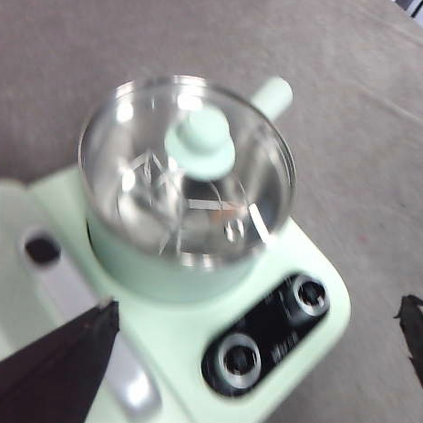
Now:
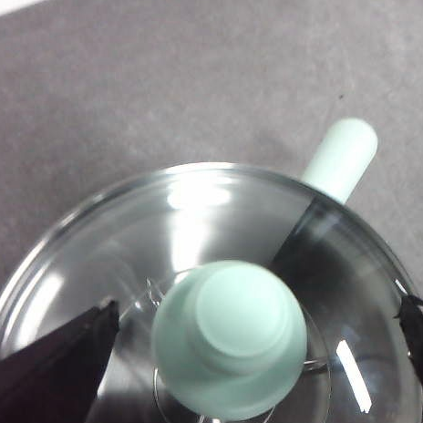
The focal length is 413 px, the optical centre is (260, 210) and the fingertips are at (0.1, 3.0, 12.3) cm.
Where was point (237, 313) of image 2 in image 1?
[207, 127]
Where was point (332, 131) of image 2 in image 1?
[266, 82]
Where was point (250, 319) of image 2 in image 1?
[212, 130]
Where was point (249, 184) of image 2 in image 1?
[214, 96]
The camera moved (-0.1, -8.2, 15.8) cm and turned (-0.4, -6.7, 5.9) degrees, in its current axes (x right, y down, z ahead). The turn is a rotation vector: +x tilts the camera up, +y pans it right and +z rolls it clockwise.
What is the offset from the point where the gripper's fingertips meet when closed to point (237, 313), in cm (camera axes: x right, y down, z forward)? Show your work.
Same point in image 1: (207, 127)
Lens distortion: small
With the camera's turn undone = (207, 127) rotated by (0.4, 6.7, -5.9) degrees = (247, 128)
Parallax in y = 128 - 313 = -185 px
Pixels from centre = 128 - 210 = -82 px
Depth = (focal length * move down - pixels from centre * move ahead) / parallax = (413 * (-8.2) - (-82) * 15.8) / (-185) = (-3386.6 - (-1295.6)) / (-185) = -2091 / (-185) = 11.3 cm
Right of the camera = (x - centre x) * depth / focal length = (237 - 260) * 11.3 / 413 = -0.6 cm
Down from the camera = (y - centre y) * depth / focal length = (313 - 210) * 11.3 / 413 = 2.8 cm
From the fingertips = (right, down, depth) - fingertips = (-0.6, 2.8, 11.3) - (0.1, 3.0, 12.3) = (-0.7, -0.2, -1.0) cm
Between the fingers? yes
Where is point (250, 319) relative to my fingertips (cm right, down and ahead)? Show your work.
Same point in image 1: (212, 130)
Lens distortion: small
With the camera's turn undone = (212, 130) rotated by (0.4, 6.7, -5.9) degrees = (252, 130)
Parallax in y = 130 - 319 = -189 px
Pixels from centre = 130 - 210 = -80 px
Depth = (focal length * move down - pixels from centre * move ahead) / parallax = (413 * (-8.2) - (-80) * 15.8) / (-189) = (-3386.6 - (-1264)) / (-189) = -2122.6 / (-189) = 11.2 cm
Right of the camera = (x - centre x) * depth / focal length = (250 - 260) * 11.2 / 413 = -0.3 cm
Down from the camera = (y - centre y) * depth / focal length = (319 - 210) * 11.2 / 413 = 3.0 cm
From the fingertips = (right, down, depth) - fingertips = (-0.3, 3.0, 11.2) - (0.1, 3.0, 12.3) = (-0.4, 0.0, -1.1) cm
Between the fingers? yes
